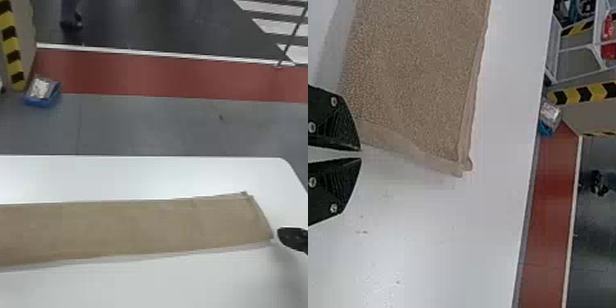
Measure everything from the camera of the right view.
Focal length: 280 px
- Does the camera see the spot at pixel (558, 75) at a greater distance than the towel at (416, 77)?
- yes
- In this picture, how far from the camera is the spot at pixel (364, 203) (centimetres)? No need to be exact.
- 24 centimetres
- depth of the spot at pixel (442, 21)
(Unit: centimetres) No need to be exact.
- 30 centimetres
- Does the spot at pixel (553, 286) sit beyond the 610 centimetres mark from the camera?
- no
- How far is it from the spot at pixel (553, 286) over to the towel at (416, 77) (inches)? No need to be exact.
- 105 inches
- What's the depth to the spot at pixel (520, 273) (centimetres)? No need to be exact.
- 203 centimetres
